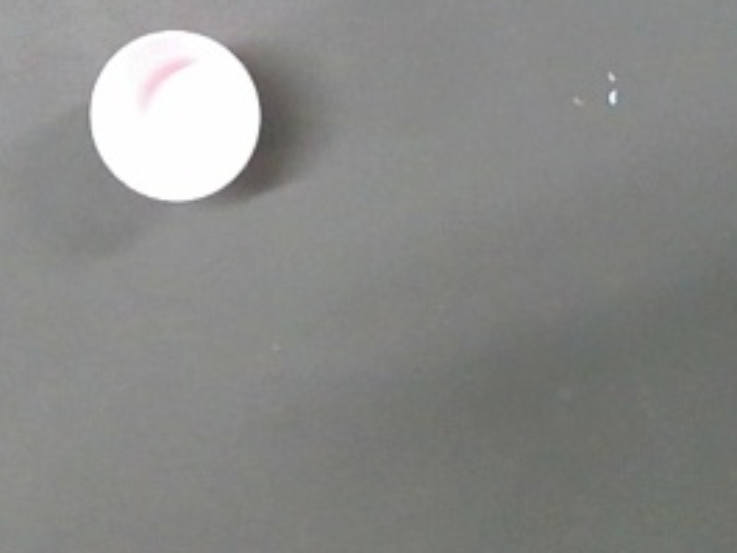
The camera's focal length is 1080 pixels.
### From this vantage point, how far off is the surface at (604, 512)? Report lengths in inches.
24.7 in.

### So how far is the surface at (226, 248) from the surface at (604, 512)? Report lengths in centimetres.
26.4 cm.

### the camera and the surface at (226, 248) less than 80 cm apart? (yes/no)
Yes.

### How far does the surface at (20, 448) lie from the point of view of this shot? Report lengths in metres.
0.595 m.

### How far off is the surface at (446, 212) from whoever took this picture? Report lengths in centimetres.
58.4 cm.

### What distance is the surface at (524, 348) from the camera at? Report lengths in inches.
23.8 in.

